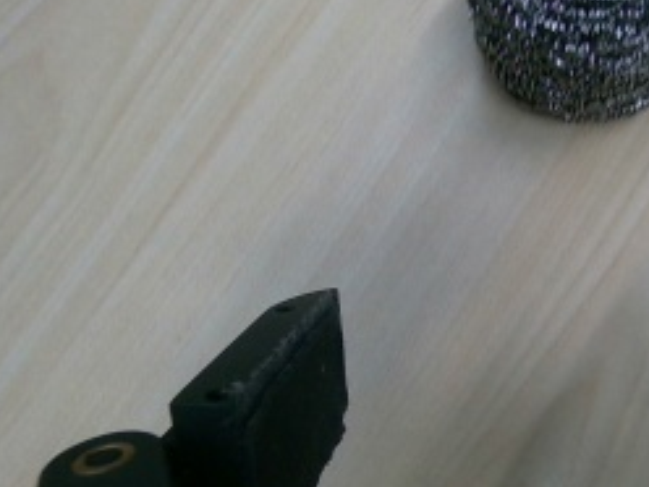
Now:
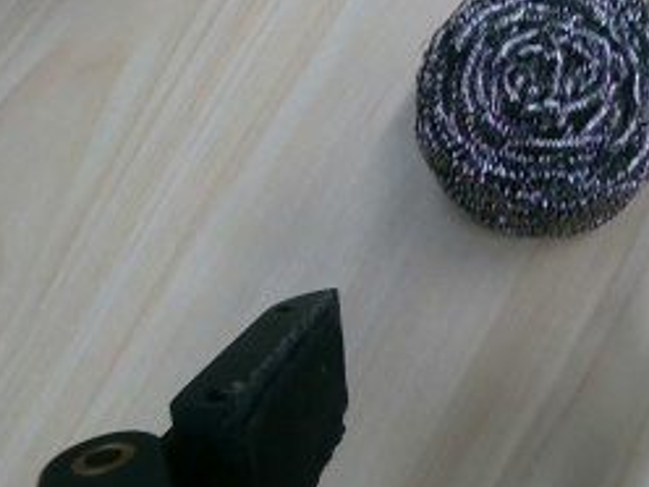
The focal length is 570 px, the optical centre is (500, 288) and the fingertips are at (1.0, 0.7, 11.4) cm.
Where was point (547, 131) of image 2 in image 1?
out of view
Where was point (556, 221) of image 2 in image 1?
[598, 90]
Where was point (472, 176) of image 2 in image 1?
[523, 30]
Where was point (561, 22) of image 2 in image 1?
out of view
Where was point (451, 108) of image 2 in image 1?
out of view
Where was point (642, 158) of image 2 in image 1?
out of view
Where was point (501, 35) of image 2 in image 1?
out of view
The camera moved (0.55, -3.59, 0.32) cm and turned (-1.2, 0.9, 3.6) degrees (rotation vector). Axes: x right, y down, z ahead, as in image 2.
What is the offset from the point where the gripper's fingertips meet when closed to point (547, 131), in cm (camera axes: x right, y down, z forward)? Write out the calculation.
In image 1: out of view, so can't triangulate
Estimated depth ≈ 11.4 cm
Right of the camera = (x - centre x) × depth / focal length = (547 - 500) × 11.4 / 570 = 0.9 cm
Down from the camera = (y - centre y) × depth / focal length = (131 - 288) × 11.4 / 570 = -3.1 cm
Offset = (right, down, depth) - fingertips = (0.9, -3.1, 11.4) - (1.0, 0.7, 11.4) = (-0.1, -3.8, 0.0) cm
If I closed now, would that point be between the fingertips? no
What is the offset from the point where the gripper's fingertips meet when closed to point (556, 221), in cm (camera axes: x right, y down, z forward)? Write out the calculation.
In image 1: (598, 90)
Lens distortion: small
With the camera's turn undone = (598, 90) rotated by (1.2, -0.9, -3.6) degrees = (576, 71)
Disparity in y = 71 - 221 = -150 px
Pixels from centre = 71 - 288 = -217 px
Depth = (focal length × move down - pixels from centre × move ahead) / disparity = (570 × (-3.59) - (-217) × 0.32) / (-150) = (-2046.3 - (-69.44)) / (-150) = -1976.86 / (-150) = 13.2 cm
Right of the camera = (x - centre x) × depth / focal length = (556 - 500) × 13.2 / 570 = 1.3 cm
Down from the camera = (y - centre y) × depth / focal length = (221 - 288) × 13.2 / 570 = -1.6 cm
Offset = (right, down, depth) - fingertips = (1.3, -1.6, 13.2) - (1.0, 0.7, 11.4) = (0.3, -2.3, 1.8) cm
If I closed now, would that point be between the fingertips? no
